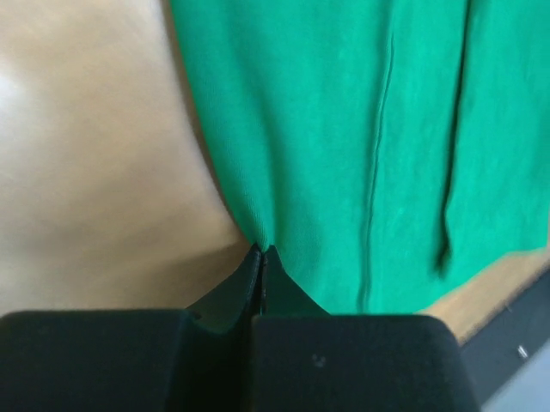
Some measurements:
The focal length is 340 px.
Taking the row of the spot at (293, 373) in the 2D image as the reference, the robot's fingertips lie above it.
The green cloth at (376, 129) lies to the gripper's right.
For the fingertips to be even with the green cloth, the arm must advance 5.2 centimeters.
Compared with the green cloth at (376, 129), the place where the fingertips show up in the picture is lower.
